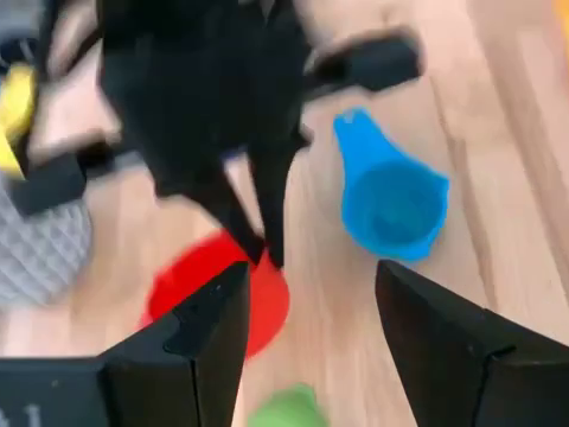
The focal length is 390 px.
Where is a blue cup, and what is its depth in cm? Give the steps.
Pixel: (396, 190)
Edges: (346, 230), (407, 155)
Size in pixels = √((407 − 346)² + (230 − 155)²) = 97 px
True size ≈ 7.0 cm
Depth = focal length × true size ÷ size in pixels = 390 × 7.0 ÷ 97 = 28.1 cm
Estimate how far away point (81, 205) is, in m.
0.414
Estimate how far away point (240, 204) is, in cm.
18.5
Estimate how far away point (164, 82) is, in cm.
12.2
